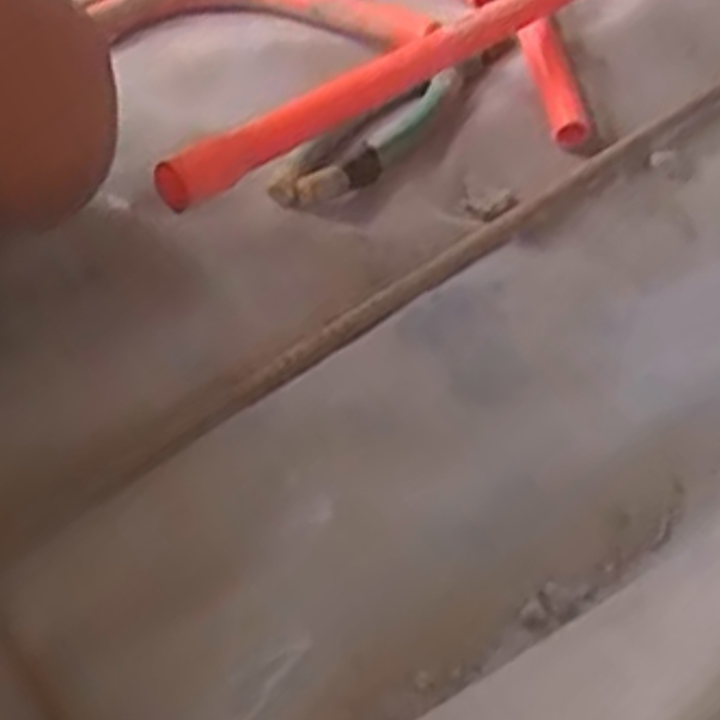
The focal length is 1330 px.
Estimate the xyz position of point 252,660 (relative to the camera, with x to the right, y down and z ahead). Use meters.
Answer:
(-0.039, 0.108, 0.477)

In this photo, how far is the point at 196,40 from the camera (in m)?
0.752

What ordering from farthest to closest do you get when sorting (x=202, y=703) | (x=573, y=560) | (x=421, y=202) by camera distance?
(x=421, y=202)
(x=573, y=560)
(x=202, y=703)

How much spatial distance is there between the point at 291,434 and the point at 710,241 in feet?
0.869

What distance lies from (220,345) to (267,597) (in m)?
0.140

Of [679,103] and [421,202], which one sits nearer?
[421,202]

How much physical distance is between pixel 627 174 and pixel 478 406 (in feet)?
0.681

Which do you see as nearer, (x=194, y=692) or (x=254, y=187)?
(x=194, y=692)

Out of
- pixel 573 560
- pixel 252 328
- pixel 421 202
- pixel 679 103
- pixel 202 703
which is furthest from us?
pixel 679 103

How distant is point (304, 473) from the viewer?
554mm

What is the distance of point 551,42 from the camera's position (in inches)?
29.52

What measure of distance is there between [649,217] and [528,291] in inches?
4.11

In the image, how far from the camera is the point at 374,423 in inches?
22.48

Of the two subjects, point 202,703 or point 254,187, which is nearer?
point 202,703

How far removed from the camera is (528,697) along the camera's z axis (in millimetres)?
444

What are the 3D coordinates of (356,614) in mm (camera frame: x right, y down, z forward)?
(-1, 97, 506)

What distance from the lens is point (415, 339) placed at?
60.8 cm

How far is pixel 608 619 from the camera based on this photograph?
18.13 inches

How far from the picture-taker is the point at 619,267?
67.3cm

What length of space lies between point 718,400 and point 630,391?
4.2cm

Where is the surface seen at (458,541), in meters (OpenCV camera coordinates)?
(0.039, 0.072, 0.534)

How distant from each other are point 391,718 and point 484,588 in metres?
0.068

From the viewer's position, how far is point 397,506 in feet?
1.789
